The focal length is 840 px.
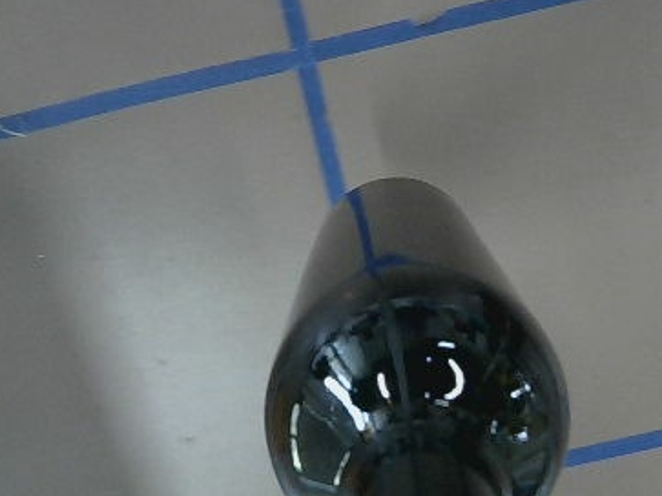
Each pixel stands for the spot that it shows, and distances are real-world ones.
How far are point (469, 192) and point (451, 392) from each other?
0.250 meters

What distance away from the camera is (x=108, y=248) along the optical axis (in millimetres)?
432

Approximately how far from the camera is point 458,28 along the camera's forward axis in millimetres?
401

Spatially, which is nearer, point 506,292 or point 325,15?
point 506,292

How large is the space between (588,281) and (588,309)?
1.5cm

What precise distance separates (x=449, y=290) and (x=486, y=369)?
0.066 feet

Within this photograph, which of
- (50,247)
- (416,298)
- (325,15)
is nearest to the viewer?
(416,298)

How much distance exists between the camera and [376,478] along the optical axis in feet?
0.528

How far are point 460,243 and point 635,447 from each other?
0.877ft

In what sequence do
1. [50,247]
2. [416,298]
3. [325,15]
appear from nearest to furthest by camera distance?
1. [416,298]
2. [325,15]
3. [50,247]

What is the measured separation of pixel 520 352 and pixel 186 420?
295mm

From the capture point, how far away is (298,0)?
1.318 feet

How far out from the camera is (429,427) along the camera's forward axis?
172 millimetres

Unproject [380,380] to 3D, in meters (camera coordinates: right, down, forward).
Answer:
(0.011, 0.029, 0.182)

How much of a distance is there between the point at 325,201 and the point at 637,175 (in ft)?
0.513

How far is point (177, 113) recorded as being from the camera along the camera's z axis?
0.416 meters

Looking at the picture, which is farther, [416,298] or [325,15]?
[325,15]

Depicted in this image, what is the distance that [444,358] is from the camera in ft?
0.599

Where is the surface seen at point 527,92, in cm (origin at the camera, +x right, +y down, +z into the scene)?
(9.6, -7.6, 40.7)

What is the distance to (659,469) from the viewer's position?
44.8 cm

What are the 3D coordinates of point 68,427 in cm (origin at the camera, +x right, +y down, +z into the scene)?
(-13.9, 9.5, 45.5)

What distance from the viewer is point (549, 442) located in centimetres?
19.2

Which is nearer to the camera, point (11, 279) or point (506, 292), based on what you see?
point (506, 292)
